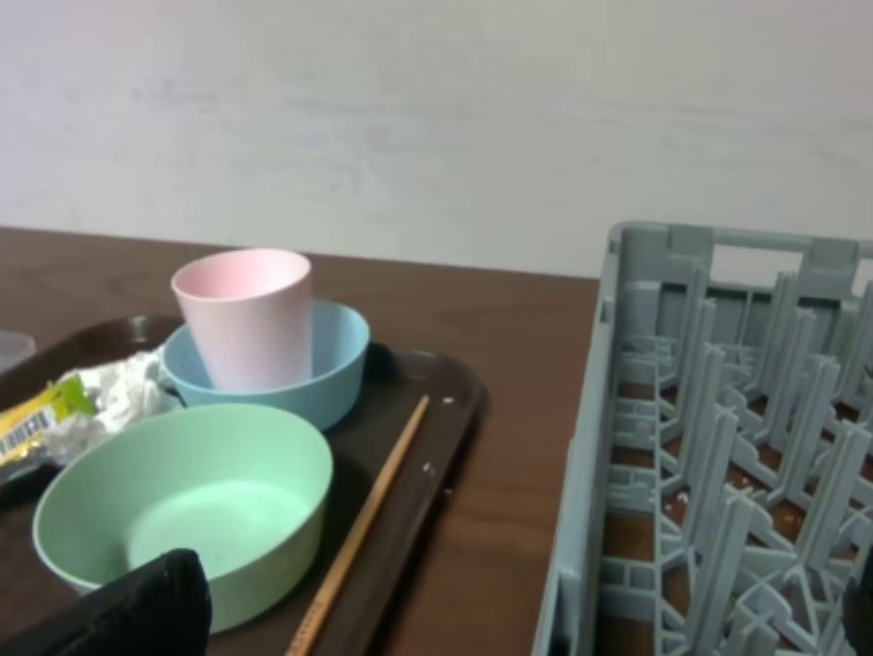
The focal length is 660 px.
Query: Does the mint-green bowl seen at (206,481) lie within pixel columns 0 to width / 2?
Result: Yes
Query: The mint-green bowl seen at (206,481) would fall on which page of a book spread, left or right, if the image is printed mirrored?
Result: Right
